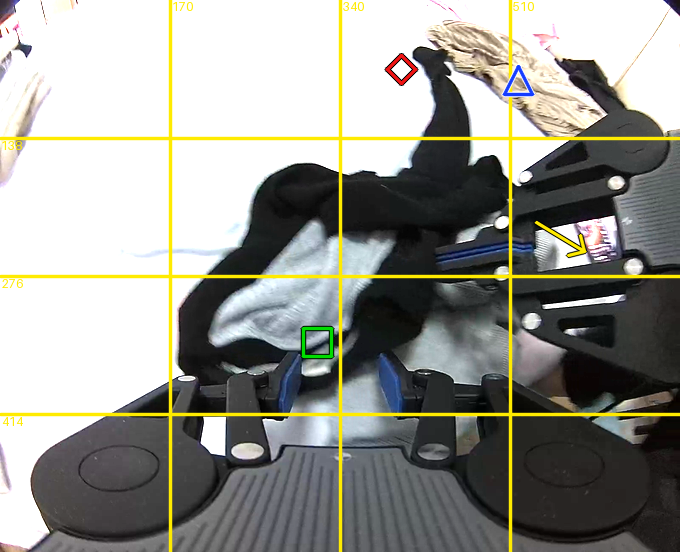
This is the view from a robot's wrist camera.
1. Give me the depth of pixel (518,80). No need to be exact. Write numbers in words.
forty-two centimetres
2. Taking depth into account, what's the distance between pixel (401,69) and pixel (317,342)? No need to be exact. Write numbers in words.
forty-four centimetres
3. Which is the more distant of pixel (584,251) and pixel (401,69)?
pixel (401,69)
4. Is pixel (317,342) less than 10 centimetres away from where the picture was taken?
no
